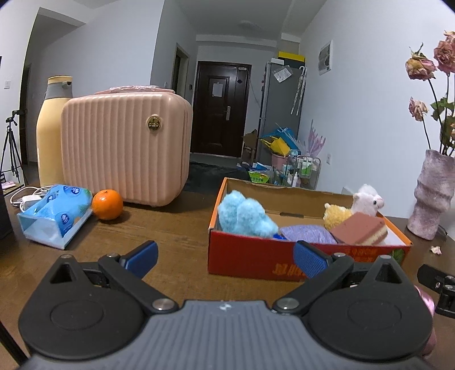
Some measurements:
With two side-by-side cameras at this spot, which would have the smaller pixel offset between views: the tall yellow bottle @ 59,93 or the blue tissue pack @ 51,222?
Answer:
The tall yellow bottle
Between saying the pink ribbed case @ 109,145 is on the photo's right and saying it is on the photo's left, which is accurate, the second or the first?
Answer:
The second
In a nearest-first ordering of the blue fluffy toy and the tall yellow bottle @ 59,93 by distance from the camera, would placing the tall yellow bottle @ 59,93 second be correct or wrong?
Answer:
Correct
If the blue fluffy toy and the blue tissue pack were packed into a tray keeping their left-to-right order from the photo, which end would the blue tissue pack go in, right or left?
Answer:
Left
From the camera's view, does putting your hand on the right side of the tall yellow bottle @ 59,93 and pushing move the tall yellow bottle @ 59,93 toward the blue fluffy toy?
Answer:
No
